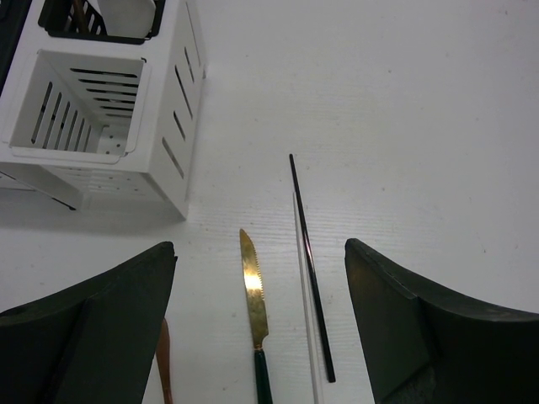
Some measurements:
### Say the black container located at [56, 18] is blown leftward. Does it drift toward the middle or the edge of the image?
the edge

### Relative to the black chopstick located at [328, 361], does the gripper go toward or away from it when sliding slightly right in the camera's view?
toward

